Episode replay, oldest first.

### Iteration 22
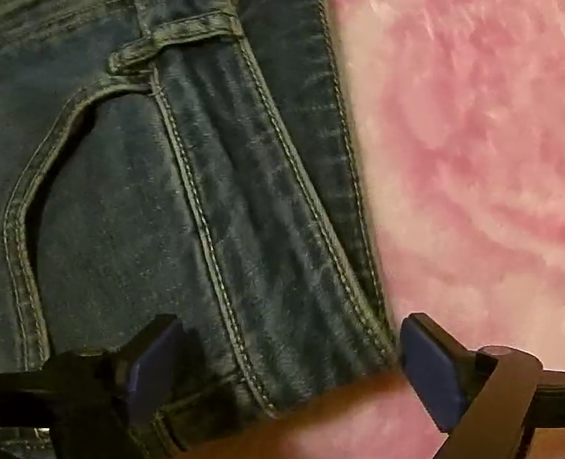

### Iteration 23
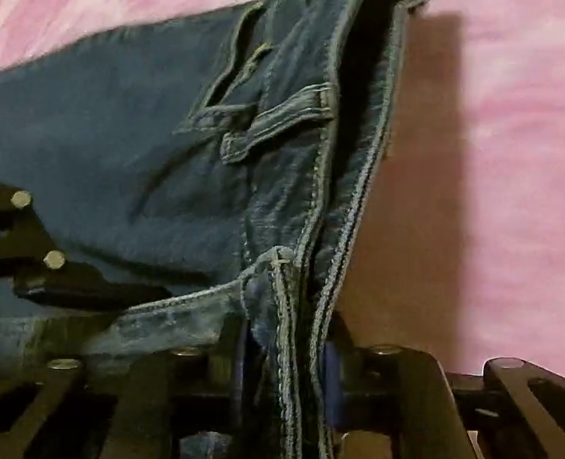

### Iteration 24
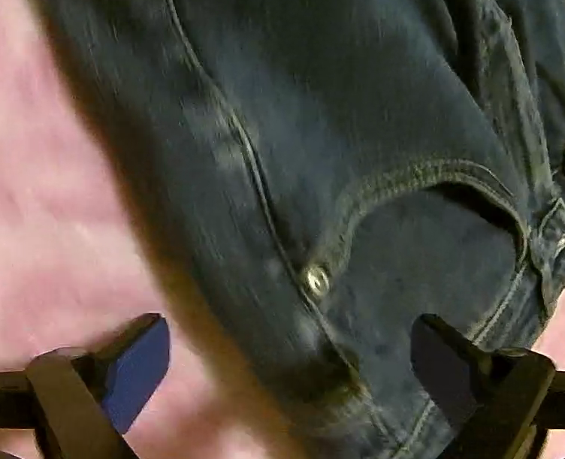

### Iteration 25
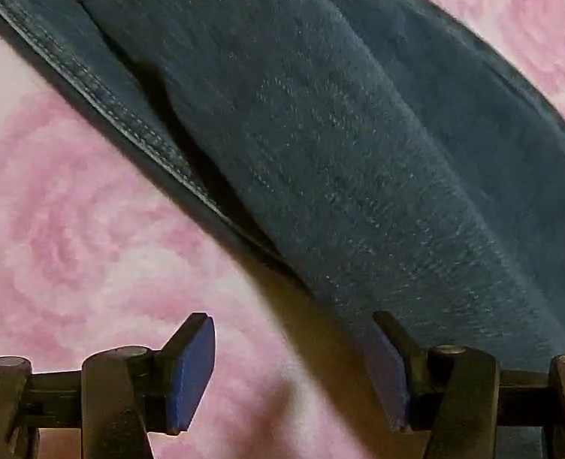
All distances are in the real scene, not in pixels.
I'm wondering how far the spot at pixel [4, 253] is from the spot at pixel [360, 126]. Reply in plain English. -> Best guess: 0.12m.
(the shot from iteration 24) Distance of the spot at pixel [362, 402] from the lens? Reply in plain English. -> Close to 0.16m.
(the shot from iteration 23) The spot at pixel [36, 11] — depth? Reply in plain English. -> Close to 0.47m.
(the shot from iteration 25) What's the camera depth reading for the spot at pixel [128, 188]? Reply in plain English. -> It's roughly 0.19m from the lens.
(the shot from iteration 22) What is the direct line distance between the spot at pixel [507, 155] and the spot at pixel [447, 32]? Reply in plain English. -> The distance is about 0.05m.
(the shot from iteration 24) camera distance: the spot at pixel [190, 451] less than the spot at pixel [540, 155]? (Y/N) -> Y
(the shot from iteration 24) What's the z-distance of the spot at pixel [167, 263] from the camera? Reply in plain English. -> Close to 0.16m.
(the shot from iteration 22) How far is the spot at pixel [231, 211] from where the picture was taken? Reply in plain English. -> I'd say 0.17m.
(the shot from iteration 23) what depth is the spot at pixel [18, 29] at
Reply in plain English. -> That's 0.48m.
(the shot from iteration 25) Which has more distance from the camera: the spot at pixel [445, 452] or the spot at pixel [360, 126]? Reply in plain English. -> That's the spot at pixel [360, 126].
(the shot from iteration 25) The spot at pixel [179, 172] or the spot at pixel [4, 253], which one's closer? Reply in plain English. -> Pretty sure it's the spot at pixel [4, 253].
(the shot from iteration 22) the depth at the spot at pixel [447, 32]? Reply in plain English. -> Somewhere near 0.18m.
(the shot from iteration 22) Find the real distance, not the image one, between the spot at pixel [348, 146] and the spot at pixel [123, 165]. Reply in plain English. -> Best guess: 0.07m.
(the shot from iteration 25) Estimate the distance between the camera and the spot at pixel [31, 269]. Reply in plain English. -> Maybe 0.17m.
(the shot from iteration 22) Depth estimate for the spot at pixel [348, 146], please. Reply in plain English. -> I'd say 0.17m.
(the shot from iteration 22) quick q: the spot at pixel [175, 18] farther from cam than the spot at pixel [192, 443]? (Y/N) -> Y
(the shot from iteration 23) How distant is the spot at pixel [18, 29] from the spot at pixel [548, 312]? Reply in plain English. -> Estimated: 0.51m.
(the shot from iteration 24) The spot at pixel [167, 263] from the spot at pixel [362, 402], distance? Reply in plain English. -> Looks like 0.07m.
